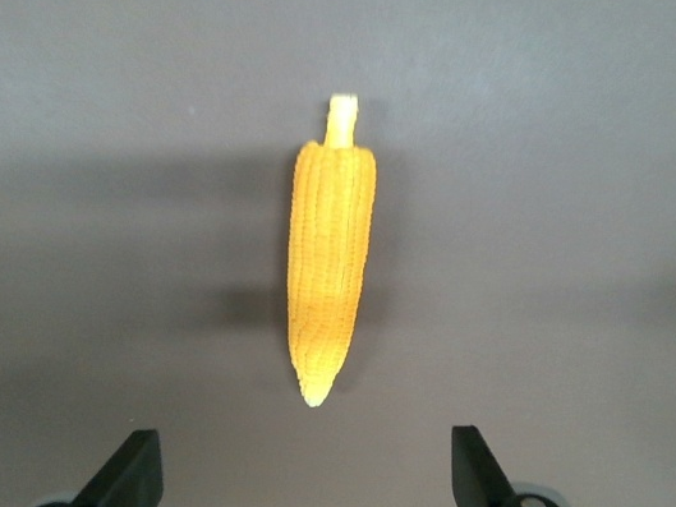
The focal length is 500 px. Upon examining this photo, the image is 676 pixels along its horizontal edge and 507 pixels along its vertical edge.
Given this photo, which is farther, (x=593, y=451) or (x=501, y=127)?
(x=593, y=451)

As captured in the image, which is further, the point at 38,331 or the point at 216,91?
the point at 38,331

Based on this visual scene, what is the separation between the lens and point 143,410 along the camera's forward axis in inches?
14.82

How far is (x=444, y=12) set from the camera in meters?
0.294

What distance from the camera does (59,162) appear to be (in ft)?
1.073

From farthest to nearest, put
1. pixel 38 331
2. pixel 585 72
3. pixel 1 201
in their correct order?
pixel 38 331, pixel 1 201, pixel 585 72

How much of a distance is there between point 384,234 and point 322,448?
17.5 cm

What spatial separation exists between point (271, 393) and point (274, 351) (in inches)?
1.37

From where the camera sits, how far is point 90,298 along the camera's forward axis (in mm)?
353

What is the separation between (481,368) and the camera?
14.05 inches

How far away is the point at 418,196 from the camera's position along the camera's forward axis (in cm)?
32.6

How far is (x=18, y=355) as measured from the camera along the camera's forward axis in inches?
14.47

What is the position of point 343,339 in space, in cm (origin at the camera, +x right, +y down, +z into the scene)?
(0.3, 5.5, 31.8)

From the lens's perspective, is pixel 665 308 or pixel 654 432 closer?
pixel 665 308

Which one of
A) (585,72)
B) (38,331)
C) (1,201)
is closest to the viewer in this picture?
(585,72)

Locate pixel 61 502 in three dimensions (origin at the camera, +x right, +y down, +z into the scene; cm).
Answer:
(-6.2, 5.6, 11.1)

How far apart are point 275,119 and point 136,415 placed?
247mm

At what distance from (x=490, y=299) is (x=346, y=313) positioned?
0.342ft

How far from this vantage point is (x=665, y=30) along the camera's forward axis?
0.291m

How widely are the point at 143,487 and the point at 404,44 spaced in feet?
0.887

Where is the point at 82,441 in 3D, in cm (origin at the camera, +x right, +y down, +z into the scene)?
(-20.0, 14.7, 38.6)

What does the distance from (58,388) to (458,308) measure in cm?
30.5

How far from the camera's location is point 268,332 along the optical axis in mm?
356
